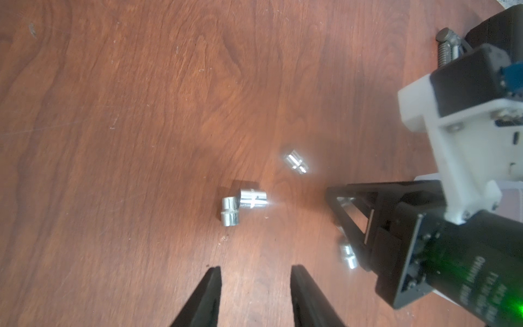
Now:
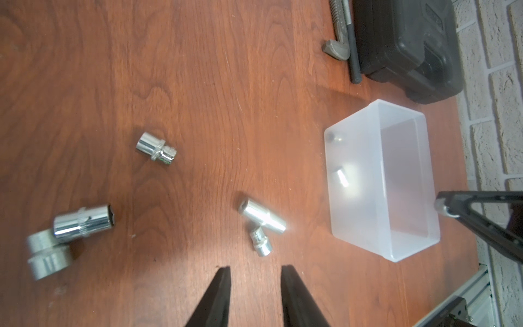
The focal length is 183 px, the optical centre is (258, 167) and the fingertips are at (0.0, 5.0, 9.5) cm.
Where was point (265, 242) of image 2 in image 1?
[352, 257]
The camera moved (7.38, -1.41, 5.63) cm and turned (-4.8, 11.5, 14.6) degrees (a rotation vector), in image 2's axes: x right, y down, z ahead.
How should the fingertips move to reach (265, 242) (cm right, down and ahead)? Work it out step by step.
In image 1: (352, 257)
Lens distortion: small
Corrected for the turn = (352, 257) rotated by (4.8, -11.5, -14.6) degrees = (323, 213)
Shift in x = 323 - 265 = 58 px
Pixels from centre = 323 - 258 = 65 px
Depth = (focal length × move right - pixels from centre × move ahead) / shift = (183 × 7.38 - 65 × 5.63) / 58 = (1350.54 - 365.95) / 58 = 984.59 / 58 = 17.0 cm
Right of the camera ≈ 0.7 cm
Down from the camera ≈ 6.6 cm
From the fingertips = (right, down, depth) - fingertips = (0.7, 6.6, 17.0) - (0.0, 5.0, 9.5) = (0.7, 1.6, 7.5) cm
Would closing now pinch that exact spot? no
